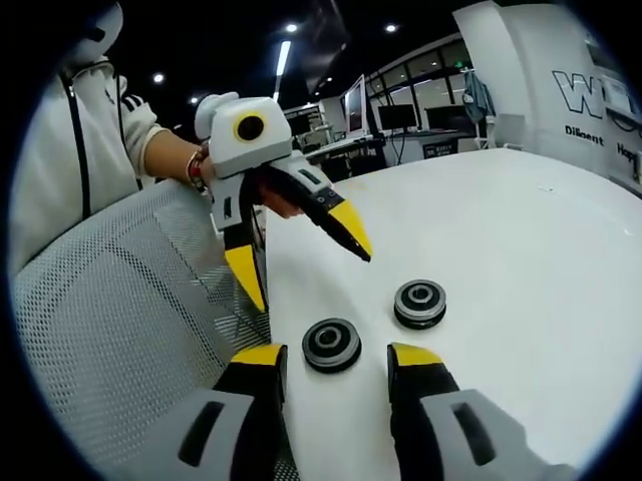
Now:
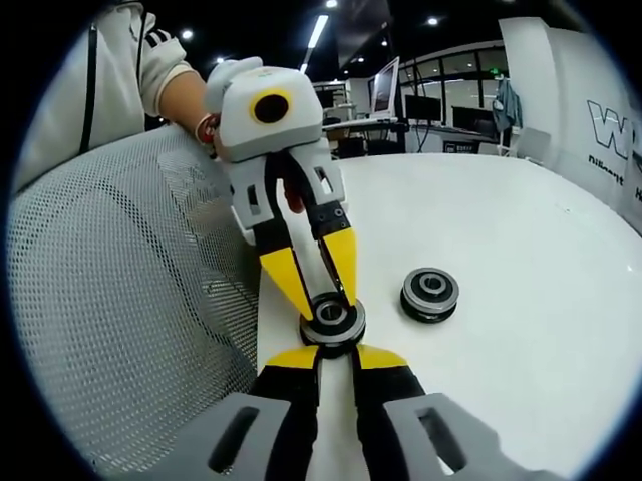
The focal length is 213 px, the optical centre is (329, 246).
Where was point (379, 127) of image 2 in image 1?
[357, 146]
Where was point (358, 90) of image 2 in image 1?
[332, 110]
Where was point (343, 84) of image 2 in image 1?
[316, 106]
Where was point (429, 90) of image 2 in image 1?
[400, 97]
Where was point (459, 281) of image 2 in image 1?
[448, 285]
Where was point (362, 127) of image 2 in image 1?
[341, 150]
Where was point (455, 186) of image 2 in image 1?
[436, 192]
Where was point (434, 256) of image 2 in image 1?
[422, 266]
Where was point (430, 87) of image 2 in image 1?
[400, 94]
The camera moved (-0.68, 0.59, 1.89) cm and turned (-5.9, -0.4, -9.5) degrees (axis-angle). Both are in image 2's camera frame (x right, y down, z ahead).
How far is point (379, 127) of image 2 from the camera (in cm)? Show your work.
In image 1: (357, 146)
Lens distortion: too large to triangulate
Estimated depth ≈ 67.4 cm
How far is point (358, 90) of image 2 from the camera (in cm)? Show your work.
In image 1: (332, 110)
Lens distortion: too large to triangulate
Estimated depth ≈ 404.8 cm
